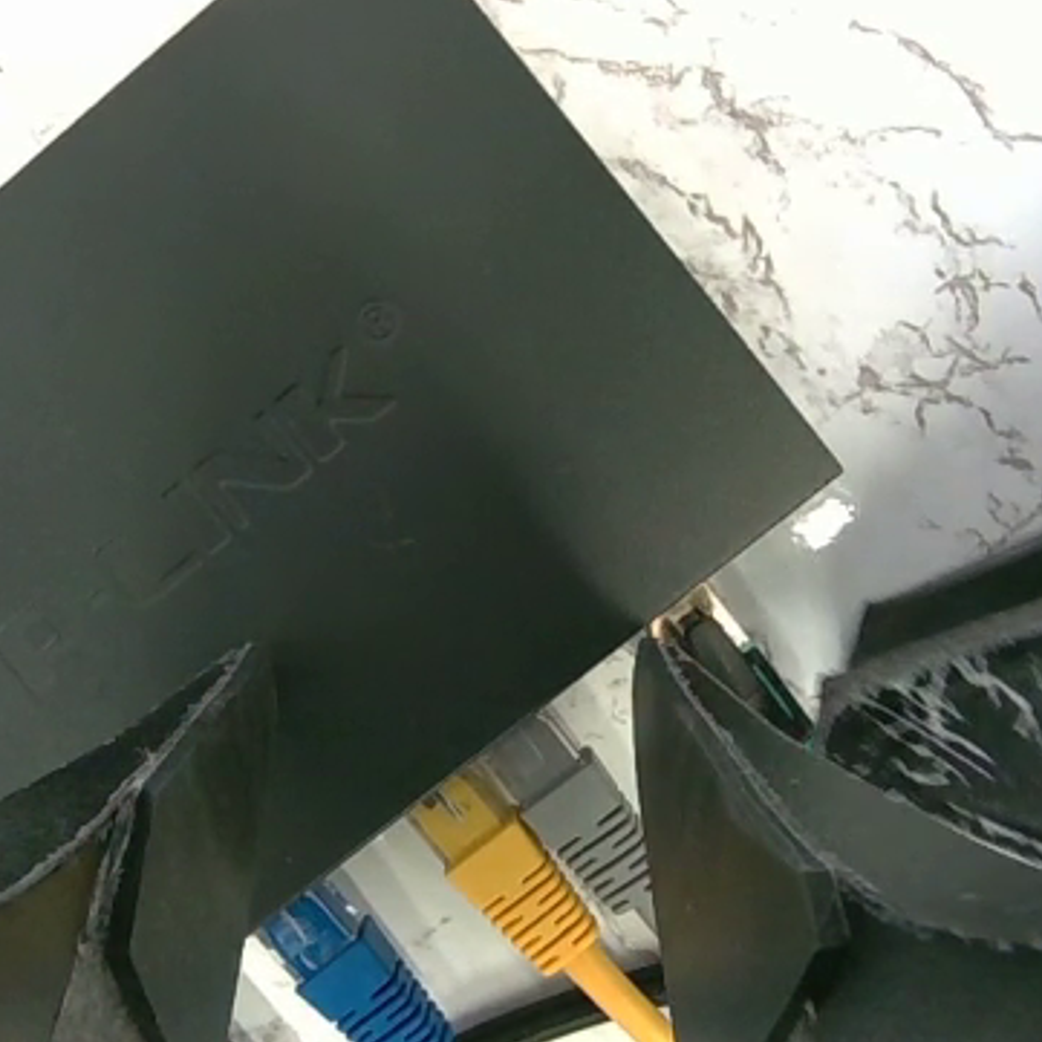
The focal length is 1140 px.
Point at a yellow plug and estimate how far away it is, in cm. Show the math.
Location: (497, 867)
Edges: (527, 955), (588, 907)
Size in pixels = √((588 - 527)² + (955 - 907)²) = 78 px
Real size ≈ 1.1 cm
Distance = focal length · real size / size in pixels = 1140 · 1.1 / 78 = 16.1 cm
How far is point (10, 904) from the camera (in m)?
0.066
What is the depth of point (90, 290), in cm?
14.9
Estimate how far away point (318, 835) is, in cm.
15.3
